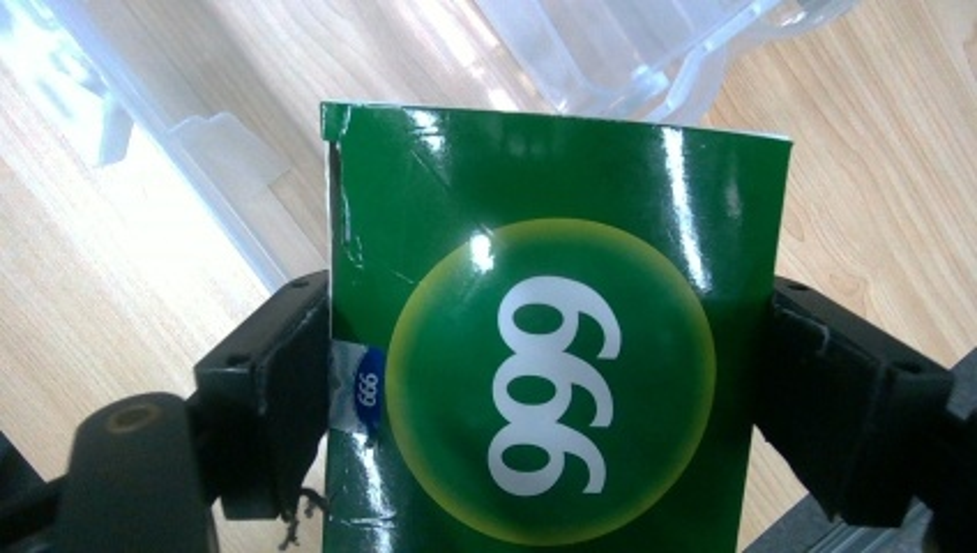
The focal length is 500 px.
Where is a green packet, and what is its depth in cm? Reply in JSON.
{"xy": [554, 243], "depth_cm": 7.9}
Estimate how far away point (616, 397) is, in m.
0.08
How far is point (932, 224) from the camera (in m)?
0.32
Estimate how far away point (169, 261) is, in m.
0.25
